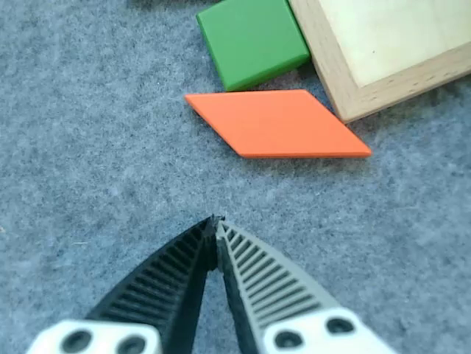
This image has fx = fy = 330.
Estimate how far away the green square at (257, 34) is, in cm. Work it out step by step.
Real size: about 3.5 cm
Opposite edges: (210, 55), (295, 19)
Size in pixels = sqrt((295 - 210)^2 + (55 - 19)^2) = 92 px
Distance = focal length * real size / size in pixels = 330 * 3.5 / 92 = 12.6 cm
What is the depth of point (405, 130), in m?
0.126
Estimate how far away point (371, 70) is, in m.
0.123
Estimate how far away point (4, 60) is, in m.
0.163
